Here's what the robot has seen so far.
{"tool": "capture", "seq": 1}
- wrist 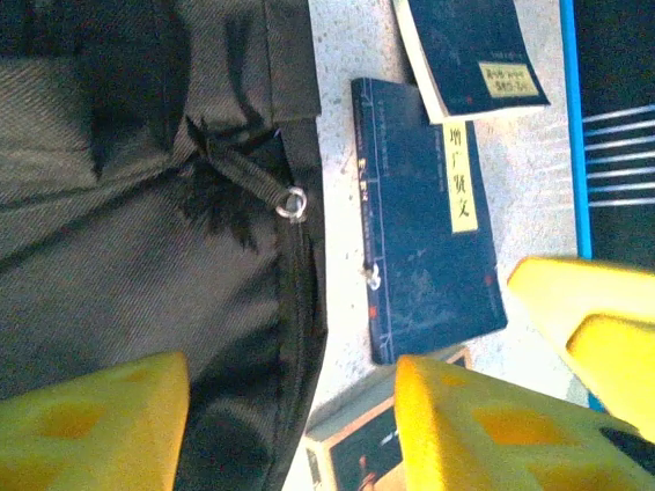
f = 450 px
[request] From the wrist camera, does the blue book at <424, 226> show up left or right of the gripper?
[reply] right
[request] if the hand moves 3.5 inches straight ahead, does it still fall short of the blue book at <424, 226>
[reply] Yes.
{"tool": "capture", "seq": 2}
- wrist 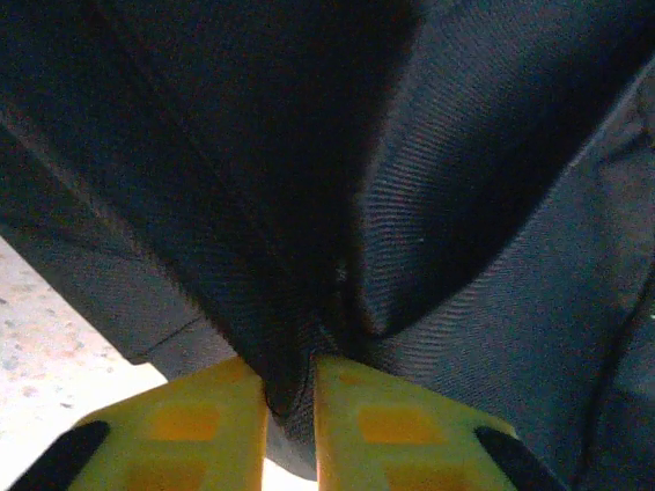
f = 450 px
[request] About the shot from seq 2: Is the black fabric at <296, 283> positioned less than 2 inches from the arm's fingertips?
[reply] Yes.
